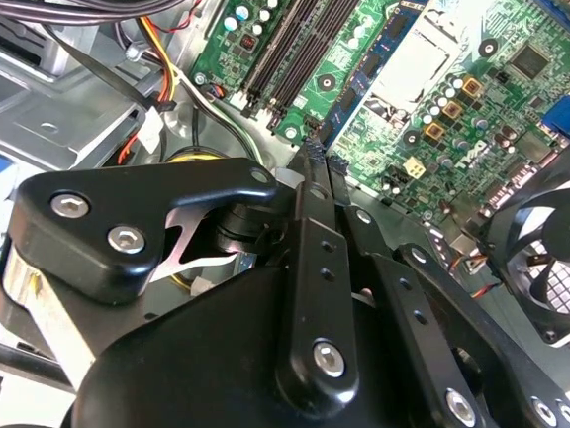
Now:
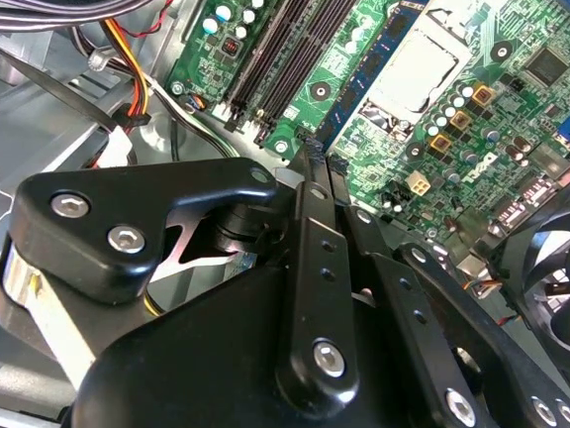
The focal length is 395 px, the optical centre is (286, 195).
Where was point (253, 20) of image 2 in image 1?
[268, 19]
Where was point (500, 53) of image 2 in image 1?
[487, 49]
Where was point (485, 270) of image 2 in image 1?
[476, 249]
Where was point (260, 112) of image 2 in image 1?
[273, 101]
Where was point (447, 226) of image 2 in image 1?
[442, 209]
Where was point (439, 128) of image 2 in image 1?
[433, 117]
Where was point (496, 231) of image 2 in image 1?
[487, 214]
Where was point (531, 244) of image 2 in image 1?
[515, 220]
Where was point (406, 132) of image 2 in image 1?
[403, 120]
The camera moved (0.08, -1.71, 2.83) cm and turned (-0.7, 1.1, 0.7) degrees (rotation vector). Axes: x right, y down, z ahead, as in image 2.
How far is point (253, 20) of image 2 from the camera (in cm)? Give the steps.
Same point in image 1: (268, 19)
Lens distortion: small
With the camera's turn undone = (268, 19) rotated by (0.7, -1.1, -0.7) degrees = (258, 13)
Disparity in y = 13 − 20 = -7 px, too small to triangulate
Depth by eye ≈ 20.3 cm
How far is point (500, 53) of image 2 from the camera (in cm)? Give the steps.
Same point in image 1: (487, 49)
Lens distortion: small
With the camera's turn undone = (487, 49) rotated by (0.7, -1.1, -0.7) degrees = (477, 43)
Disparity in x = 477 − 500 = -23 px
Pixels from centre = 477 − 286 = 191 px
Depth = (focal length × move right − pixels from centre × move ahead) / disparity = (395 × 0.08 − 191 × 2.83) / (-23) = (31.6 − 540.53) / (-23) = -508.93 / (-23) = 22.1 cm
